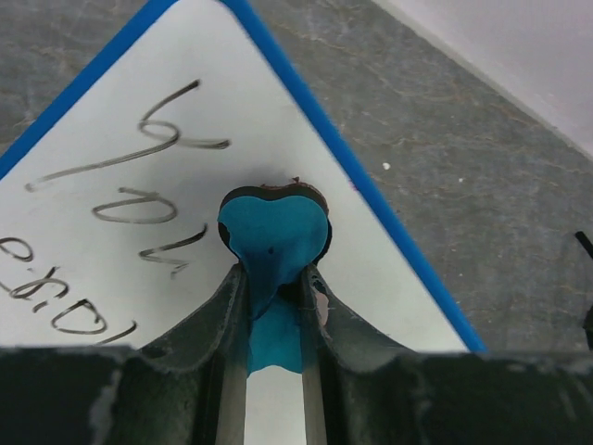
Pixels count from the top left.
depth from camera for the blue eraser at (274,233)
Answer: 12.9 centimeters
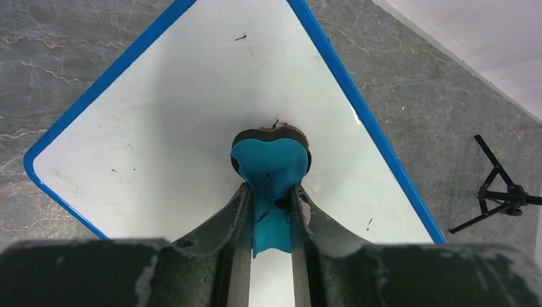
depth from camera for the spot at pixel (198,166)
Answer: 16.4 centimeters
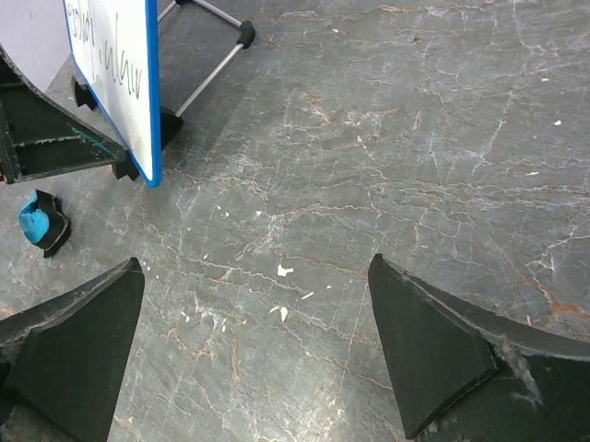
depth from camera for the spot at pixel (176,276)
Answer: 27.5 centimeters
